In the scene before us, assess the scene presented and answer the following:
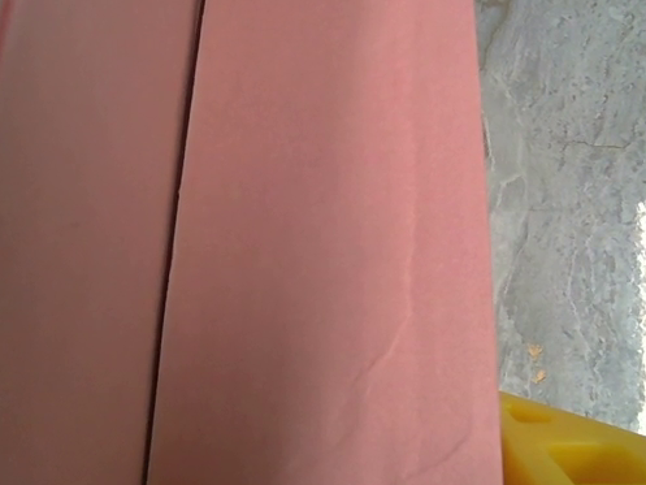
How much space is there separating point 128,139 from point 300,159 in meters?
0.023

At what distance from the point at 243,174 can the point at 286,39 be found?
0.072ft

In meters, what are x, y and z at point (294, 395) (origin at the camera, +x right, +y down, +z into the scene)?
(-0.003, 0.018, 0.062)

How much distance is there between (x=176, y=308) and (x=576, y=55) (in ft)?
0.577

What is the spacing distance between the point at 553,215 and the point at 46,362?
0.152m

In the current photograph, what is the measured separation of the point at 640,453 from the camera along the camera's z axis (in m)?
0.066

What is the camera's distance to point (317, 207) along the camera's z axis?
68 millimetres

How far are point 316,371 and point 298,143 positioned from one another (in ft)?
0.100

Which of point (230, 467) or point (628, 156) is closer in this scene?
point (230, 467)

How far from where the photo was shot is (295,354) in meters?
0.063

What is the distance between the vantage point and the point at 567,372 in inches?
5.96

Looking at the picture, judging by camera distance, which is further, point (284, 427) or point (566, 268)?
point (566, 268)

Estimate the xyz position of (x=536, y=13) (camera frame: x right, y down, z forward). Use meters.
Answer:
(0.080, -0.086, 0.186)

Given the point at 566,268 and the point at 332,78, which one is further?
the point at 566,268

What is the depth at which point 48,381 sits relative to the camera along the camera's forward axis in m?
0.058

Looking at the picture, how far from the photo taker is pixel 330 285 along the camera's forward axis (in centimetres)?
6.6

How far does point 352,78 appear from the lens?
73 mm

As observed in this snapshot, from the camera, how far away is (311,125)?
71 millimetres

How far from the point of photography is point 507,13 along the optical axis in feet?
0.614

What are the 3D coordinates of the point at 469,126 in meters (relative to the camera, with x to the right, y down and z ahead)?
(0.021, -0.016, 0.071)
